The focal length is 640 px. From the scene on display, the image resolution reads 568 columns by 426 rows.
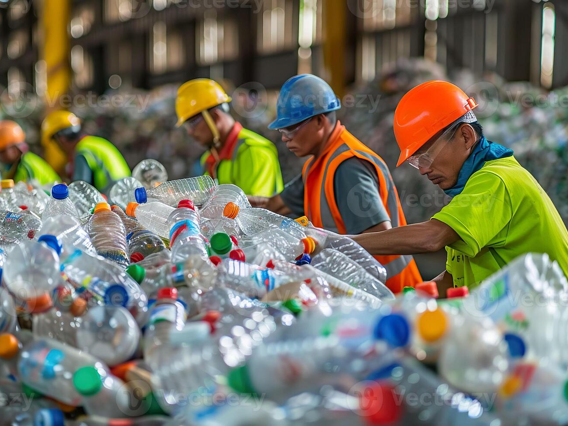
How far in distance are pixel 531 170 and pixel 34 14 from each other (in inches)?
817

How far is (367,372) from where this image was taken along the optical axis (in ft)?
4.36

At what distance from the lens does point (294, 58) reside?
14424mm

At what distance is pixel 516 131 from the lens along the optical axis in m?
7.87

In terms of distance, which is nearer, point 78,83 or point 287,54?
point 287,54

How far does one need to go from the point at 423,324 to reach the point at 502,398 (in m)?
0.25

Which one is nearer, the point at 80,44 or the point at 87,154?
the point at 87,154

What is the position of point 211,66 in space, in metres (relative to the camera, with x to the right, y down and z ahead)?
(-1.86, -3.78, 16.57)

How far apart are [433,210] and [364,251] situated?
561 centimetres

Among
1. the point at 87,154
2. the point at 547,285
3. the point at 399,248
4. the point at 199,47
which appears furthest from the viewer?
the point at 199,47

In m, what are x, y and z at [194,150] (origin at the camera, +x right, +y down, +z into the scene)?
(-1.52, -1.07, 10.97)

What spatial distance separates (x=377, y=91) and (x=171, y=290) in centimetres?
874

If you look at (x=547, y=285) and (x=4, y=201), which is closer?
(x=547, y=285)

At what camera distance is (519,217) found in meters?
2.27

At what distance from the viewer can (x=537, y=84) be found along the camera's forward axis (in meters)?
10.5

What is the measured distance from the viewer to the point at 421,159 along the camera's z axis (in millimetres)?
2476

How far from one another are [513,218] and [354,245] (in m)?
0.57

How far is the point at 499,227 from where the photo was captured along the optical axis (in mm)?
2230

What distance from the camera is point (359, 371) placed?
1.34 m

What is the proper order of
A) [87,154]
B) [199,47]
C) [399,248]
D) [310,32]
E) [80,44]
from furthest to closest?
[80,44] > [199,47] > [310,32] > [87,154] > [399,248]

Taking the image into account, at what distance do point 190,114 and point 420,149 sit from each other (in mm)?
2369

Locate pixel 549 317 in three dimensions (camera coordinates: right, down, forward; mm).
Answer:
(625, 247, 1517)

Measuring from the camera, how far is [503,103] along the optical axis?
891 cm
